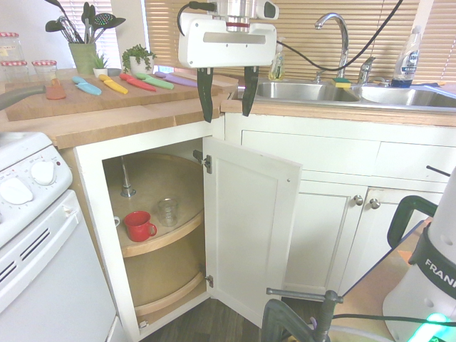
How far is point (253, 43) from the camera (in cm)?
50.5
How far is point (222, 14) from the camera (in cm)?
44.3
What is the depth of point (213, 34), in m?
0.455
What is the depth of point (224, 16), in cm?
45.2
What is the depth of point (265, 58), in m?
0.535
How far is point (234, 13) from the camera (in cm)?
44.0
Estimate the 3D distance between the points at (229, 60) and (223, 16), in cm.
6.8
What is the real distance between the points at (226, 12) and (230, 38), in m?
0.044
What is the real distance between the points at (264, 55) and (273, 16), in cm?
6.8
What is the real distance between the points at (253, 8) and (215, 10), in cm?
6.2
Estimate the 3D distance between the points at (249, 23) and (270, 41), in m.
0.065
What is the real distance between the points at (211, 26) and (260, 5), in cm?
9.2
